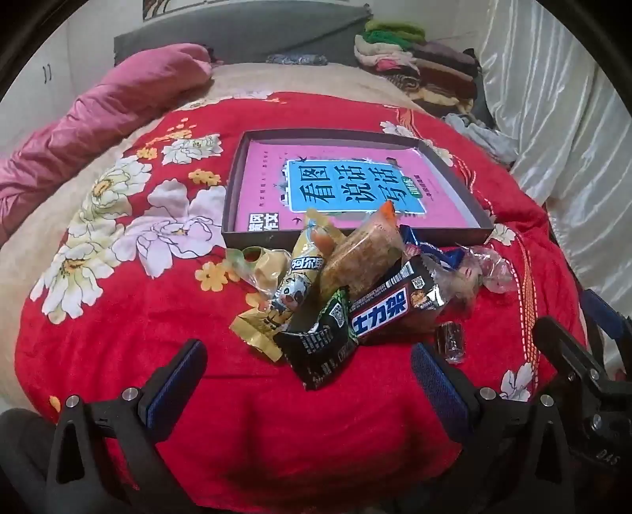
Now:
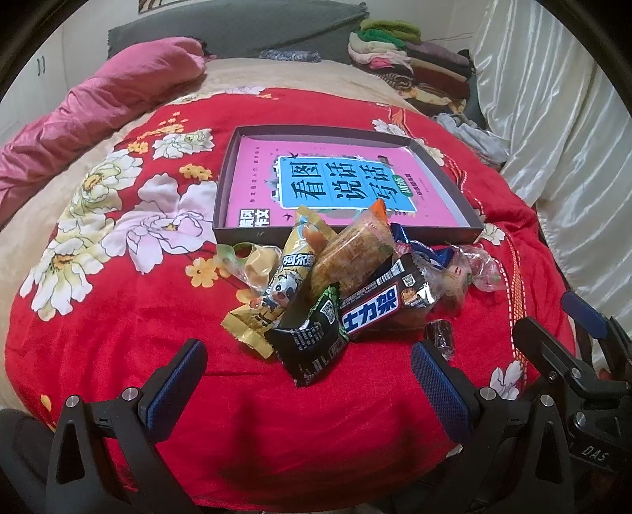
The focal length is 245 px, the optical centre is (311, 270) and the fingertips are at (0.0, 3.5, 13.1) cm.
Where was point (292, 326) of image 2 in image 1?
[301, 330]
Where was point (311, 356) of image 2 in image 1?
[319, 359]
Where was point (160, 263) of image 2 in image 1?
[169, 267]
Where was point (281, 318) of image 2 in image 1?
[289, 321]
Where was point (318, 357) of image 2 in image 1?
[327, 360]
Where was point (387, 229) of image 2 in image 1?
[396, 231]
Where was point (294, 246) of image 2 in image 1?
[303, 249]
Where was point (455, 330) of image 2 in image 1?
[465, 333]
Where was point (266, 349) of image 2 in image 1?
[274, 352]
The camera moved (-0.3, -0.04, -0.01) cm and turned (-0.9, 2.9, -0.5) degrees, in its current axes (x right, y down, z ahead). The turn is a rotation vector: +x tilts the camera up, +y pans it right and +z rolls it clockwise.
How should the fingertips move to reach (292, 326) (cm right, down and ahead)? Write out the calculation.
Match in image 1: (301, 330)
Lens distortion: small
With the camera's turn undone = (301, 330) rotated by (0.9, -2.9, 0.5) degrees = (288, 326)
Shift in x = 288 − 292 = -4 px, too small to triangulate
Depth ≈ 16.1 cm
Right of the camera = (x − centre x) × depth ÷ focal length = (292 − 311) × 16.1 ÷ 245 = -1.2 cm
Down from the camera = (y − centre y) × depth ÷ focal length = (326 − 270) × 16.1 ÷ 245 = 3.7 cm
From the fingertips = (right, down, depth) − fingertips = (-1.2, 3.7, 16.1) − (0.0, 3.5, 13.1) = (-1.2, 0.2, 3.0) cm
Would closing now pinch that exact spot? no
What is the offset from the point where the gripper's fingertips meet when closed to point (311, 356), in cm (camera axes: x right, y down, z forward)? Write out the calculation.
Match in image 1: (319, 359)
Lens distortion: small
With the camera's turn undone = (319, 359) rotated by (0.9, -2.9, 0.5) degrees = (306, 355)
Shift in x = 306 − 311 = -5 px, too small to triangulate
Depth ≈ 15.3 cm
Right of the camera ≈ 0.0 cm
Down from the camera ≈ 5.6 cm
From the fingertips = (right, down, depth) − fingertips = (0.0, 5.6, 15.3) − (0.0, 3.5, 13.1) = (0.0, 2.1, 2.2) cm
Would closing now pinch that exact spot? no
